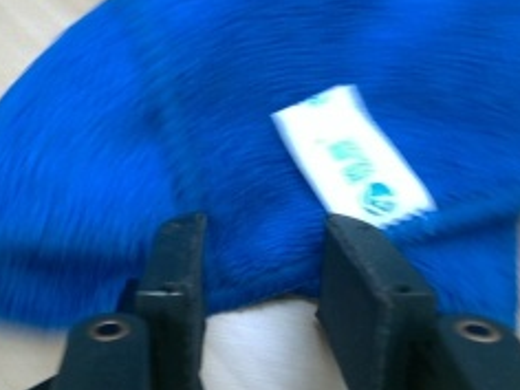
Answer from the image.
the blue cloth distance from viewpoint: 9.8 centimetres
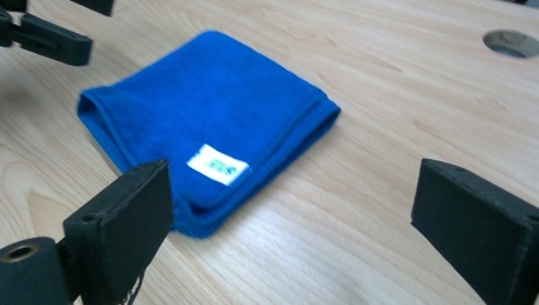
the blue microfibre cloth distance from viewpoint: 21.3 centimetres
